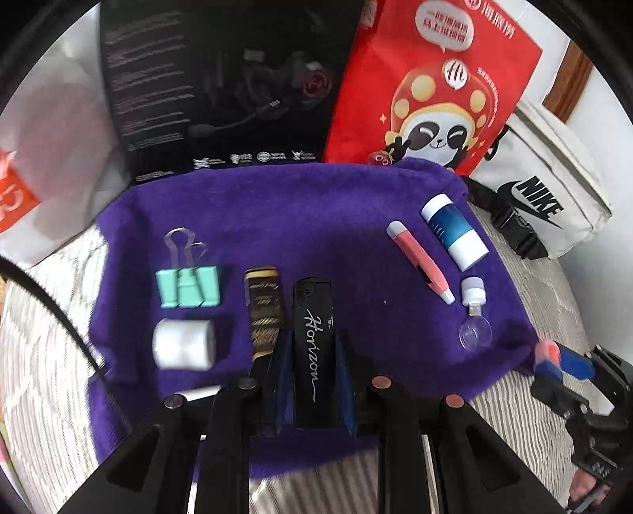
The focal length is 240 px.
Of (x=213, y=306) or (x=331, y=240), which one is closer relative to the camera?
(x=213, y=306)

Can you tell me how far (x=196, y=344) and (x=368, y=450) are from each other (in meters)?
0.13

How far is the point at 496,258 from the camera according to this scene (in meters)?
0.19

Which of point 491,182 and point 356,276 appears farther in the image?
point 491,182

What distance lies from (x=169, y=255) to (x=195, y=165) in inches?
3.85

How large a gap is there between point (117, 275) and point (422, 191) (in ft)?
0.91

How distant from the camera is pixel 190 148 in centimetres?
18.1

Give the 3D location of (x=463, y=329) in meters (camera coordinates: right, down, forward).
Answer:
(0.132, 0.048, 0.179)

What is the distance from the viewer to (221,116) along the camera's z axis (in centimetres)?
16.5

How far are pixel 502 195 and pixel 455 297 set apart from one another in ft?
0.74

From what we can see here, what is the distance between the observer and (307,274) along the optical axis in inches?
7.04

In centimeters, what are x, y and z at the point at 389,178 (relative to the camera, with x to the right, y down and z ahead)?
(7.4, -9.3, 21.3)

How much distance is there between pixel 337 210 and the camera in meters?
0.21

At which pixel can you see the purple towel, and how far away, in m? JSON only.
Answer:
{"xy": [284, 222], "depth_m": 0.197}

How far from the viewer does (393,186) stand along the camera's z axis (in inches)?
8.57

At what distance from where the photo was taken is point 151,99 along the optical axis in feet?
0.41

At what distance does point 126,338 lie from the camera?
4.36 inches

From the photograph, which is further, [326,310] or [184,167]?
[184,167]
